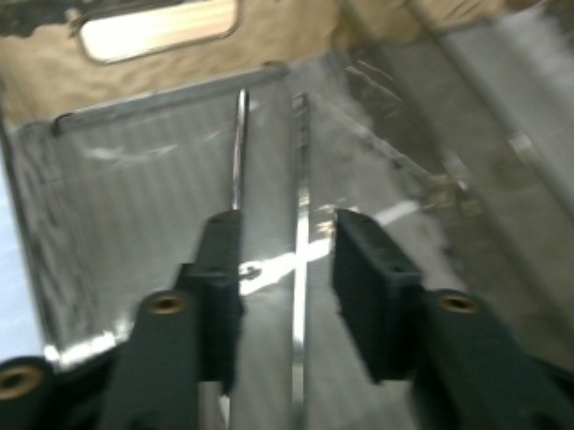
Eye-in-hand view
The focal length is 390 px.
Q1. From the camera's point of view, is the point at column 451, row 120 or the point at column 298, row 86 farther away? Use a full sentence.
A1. Given the point at column 298, row 86 and the point at column 451, row 120, the farther one from the lens is the point at column 298, row 86.

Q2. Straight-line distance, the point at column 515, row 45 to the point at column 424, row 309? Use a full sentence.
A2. In the real scene, the point at column 515, row 45 and the point at column 424, row 309 are separated by 317 mm, point to point.

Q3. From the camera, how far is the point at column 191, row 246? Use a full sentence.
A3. The z-distance from the camera to the point at column 191, row 246 is 199 mm.

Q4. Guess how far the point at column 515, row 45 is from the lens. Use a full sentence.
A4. Relative to the camera, the point at column 515, row 45 sits at a depth of 310 mm.

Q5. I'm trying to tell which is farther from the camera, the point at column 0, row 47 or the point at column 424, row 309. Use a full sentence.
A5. Between the point at column 0, row 47 and the point at column 424, row 309, the object deeper in the scene is the point at column 0, row 47.

